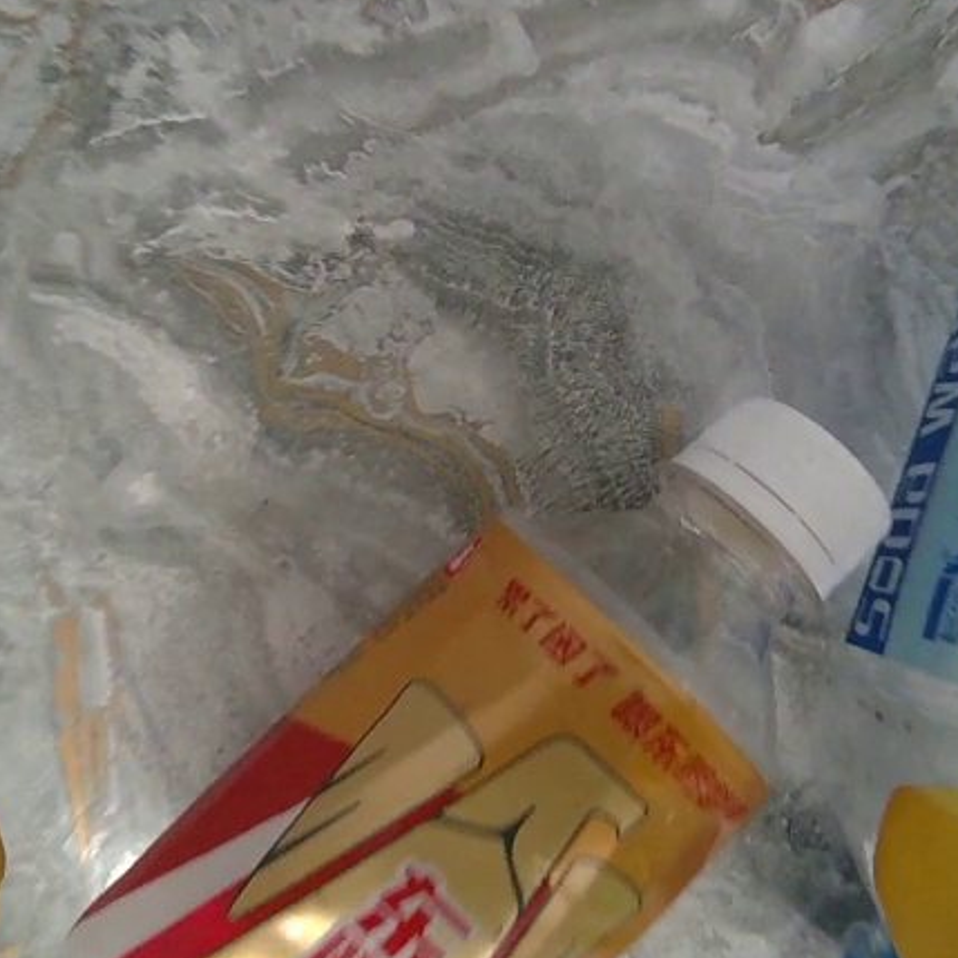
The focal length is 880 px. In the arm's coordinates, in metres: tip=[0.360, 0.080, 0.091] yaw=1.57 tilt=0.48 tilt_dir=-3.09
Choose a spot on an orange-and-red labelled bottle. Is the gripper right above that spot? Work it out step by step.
Orange-and-red labelled bottle: at (434, 847)
Where the gripper would land: (438, 798)
Error right in the picture ≈ -0.001 m
Error up in the picture ≈ -0.006 m
Picture right, in the arm's axes = (cos(yaw), sin(yaw)) = (cos(1.57), sin(1.57)) = (0.001, 1.000)
Picture up, in the arm's axes = (-sin(yaw), cos(yaw)) = (-1.000, 0.001)
Move = error right · picture right + error up · picture up = -0.001 · (0.001, 1.000) + (-0.006) · (-1.000, 0.001) = (0.006, -0.001) m
Goal = tip + move = (0.360, 0.080) + (0.006, -0.001) = (0.366, 0.079) m
Length of the move = √(0.006² + (-0.001)²) = 0.006 m
Lined up (within 0.02 m)? 0.006 < 0.02, so yes
